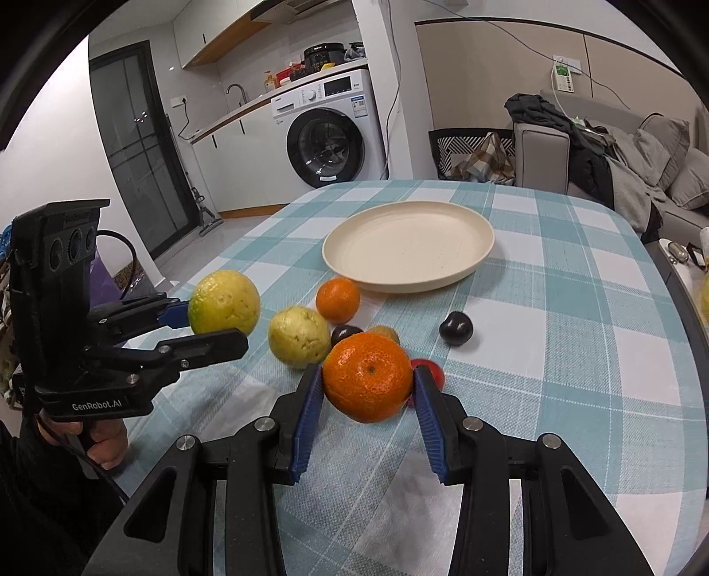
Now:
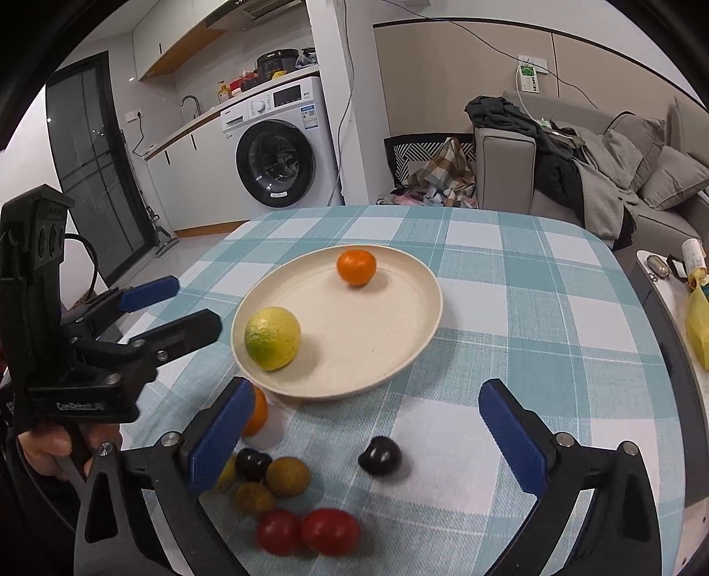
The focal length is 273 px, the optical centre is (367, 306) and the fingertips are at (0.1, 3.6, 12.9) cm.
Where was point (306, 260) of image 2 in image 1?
[378, 211]
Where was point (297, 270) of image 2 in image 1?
[370, 218]
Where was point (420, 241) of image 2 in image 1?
[471, 205]
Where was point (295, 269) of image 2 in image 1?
[369, 217]
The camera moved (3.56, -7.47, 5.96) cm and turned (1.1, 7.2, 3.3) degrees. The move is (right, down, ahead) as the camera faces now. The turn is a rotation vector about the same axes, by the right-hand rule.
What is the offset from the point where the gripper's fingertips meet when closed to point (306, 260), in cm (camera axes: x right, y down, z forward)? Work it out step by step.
In image 1: (378, 211)
Lens distortion: too large to triangulate
Depth by eye ≈ 31.2 cm
Right of the camera ≈ -7.2 cm
Down from the camera ≈ -5.4 cm
From the fingertips = (right, down, depth) − fingertips = (-7.2, -5.4, 31.2) − (0.1, 3.6, 12.9) = (-7.3, -9.0, 18.3) cm
Between the fingers? no
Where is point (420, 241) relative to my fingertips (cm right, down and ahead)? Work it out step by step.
In image 1: (471, 205)
Lens distortion: too large to triangulate
Depth by eye ≈ 35.1 cm
Right of the camera ≈ 7.1 cm
Down from the camera ≈ -8.6 cm
From the fingertips = (right, down, depth) − fingertips = (7.1, -8.6, 35.1) − (0.1, 3.6, 12.9) = (7.0, -12.2, 22.2) cm
Between the fingers? no
